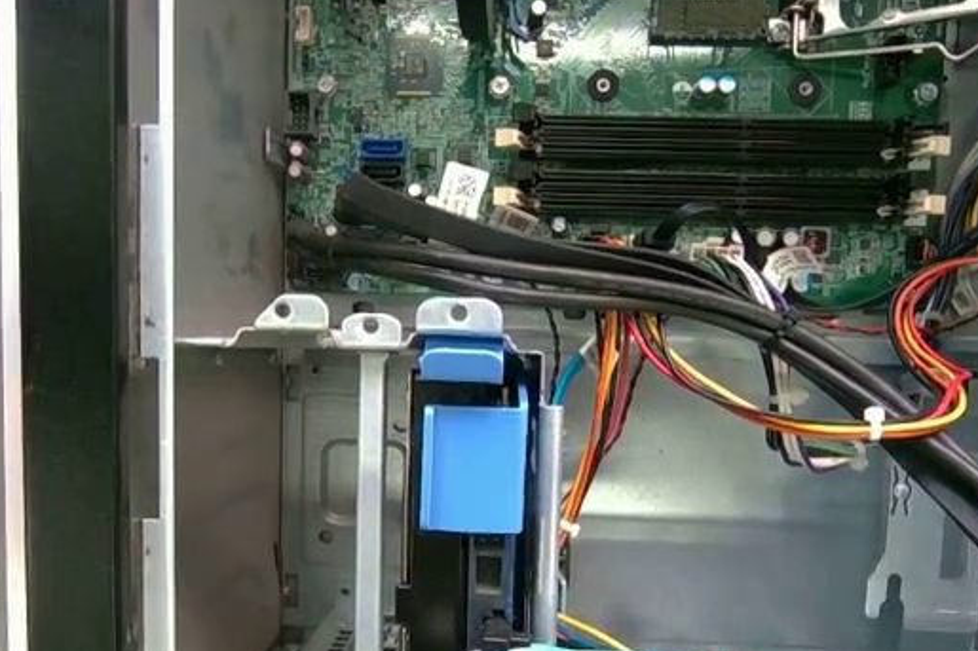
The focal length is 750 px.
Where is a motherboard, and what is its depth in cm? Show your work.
Position in the image: (549, 92)
Edges: (289, 61), (927, 141)
Span in pixels = sqrt((927 - 289)^2 + (141 - 61)^2) = 643 px
True span ≈ 23.7 cm
Depth = focal length * true span / span in pixels = 750 * 23.7 / 643 = 27.6 cm
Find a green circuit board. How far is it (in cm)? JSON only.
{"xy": [386, 63], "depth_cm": 28.7}
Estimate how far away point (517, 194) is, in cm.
27.3
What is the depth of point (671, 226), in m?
0.262
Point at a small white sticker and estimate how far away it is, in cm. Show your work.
Position in the image: (462, 190)
Edges: (455, 213), (469, 168)
Span in pixels = sqrt((469 - 455)^2 + (213 - 168)^2) = 47 px
True span ≈ 1.4 cm
Depth = focal length * true span / span in pixels = 750 * 1.4 / 47 = 22.3 cm
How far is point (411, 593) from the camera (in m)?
0.163
